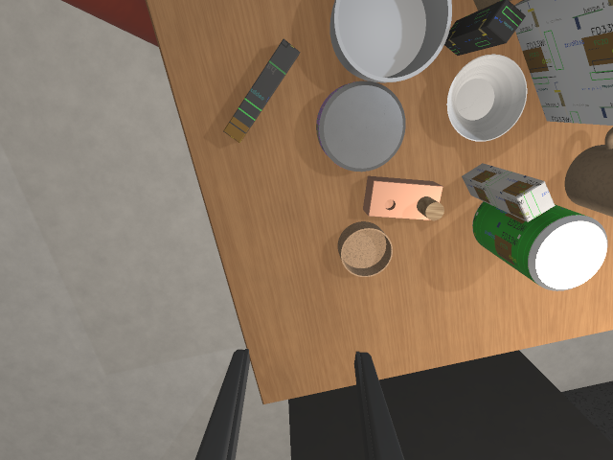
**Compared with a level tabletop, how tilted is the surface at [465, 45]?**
about 90°

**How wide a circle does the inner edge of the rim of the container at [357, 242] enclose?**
about 5.5 cm

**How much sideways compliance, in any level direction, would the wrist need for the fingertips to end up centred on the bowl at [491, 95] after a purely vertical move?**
about 21.5 cm

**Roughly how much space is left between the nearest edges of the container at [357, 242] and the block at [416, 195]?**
about 1.3 cm

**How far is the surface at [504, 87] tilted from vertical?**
about 42°

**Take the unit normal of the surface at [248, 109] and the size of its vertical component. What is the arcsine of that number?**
about 90°

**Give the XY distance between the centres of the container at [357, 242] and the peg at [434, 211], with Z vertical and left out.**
about 8.0 cm

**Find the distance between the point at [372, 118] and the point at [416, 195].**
about 9.5 cm

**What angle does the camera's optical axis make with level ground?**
about 71°

